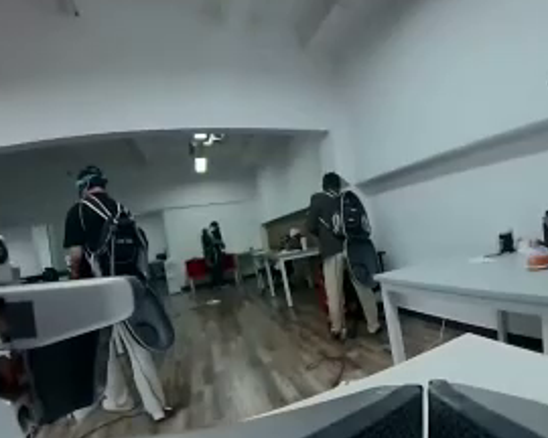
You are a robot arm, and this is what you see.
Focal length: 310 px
farther from camera (pixel [536, 220] vs pixel [199, 19]): pixel [199, 19]
pixel [344, 213] depth from viewpoint (metres): 2.6
pixel [475, 104] depth (metres): 1.7
